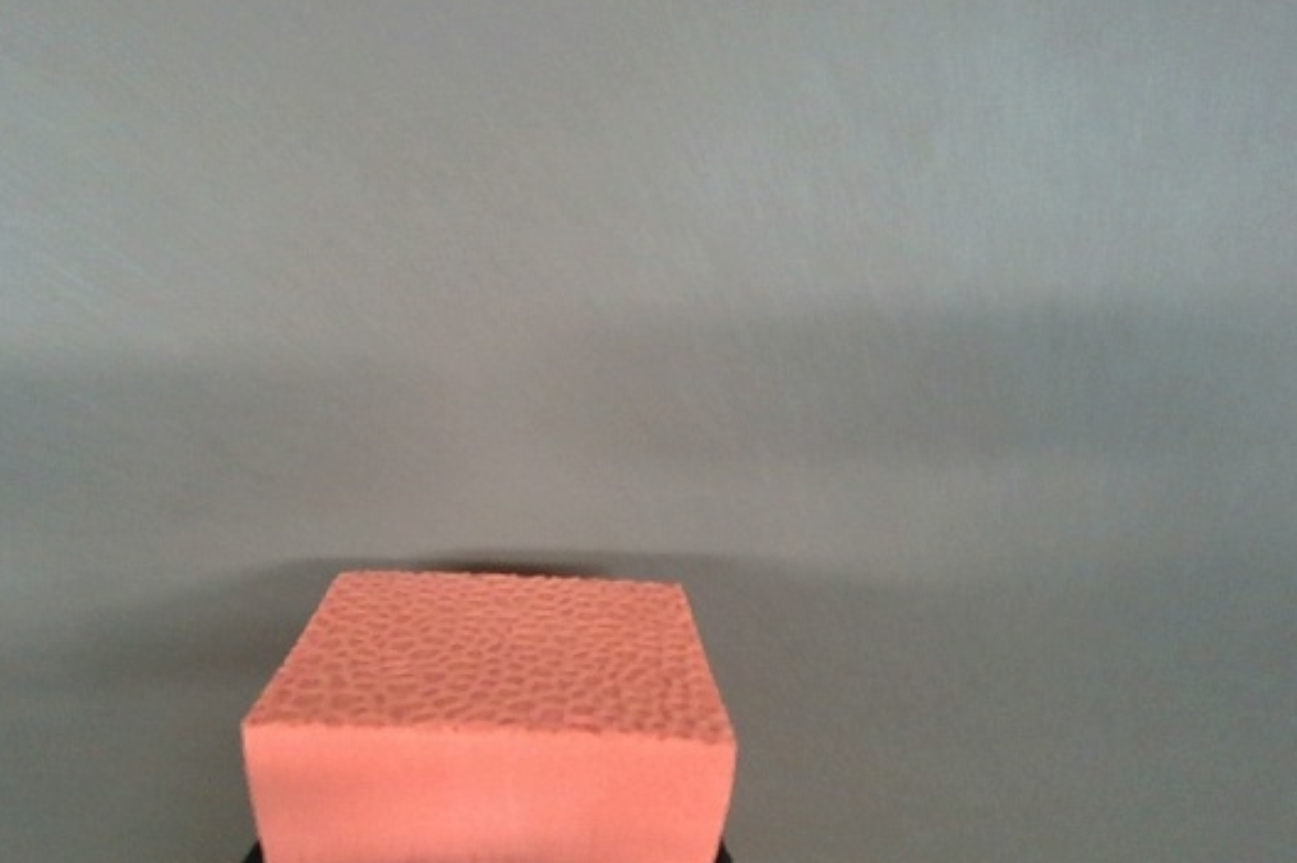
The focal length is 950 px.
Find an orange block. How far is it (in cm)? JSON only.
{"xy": [491, 758], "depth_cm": 11.8}
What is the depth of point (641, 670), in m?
0.135
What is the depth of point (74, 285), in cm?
17.4
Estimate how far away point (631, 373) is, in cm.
18.3
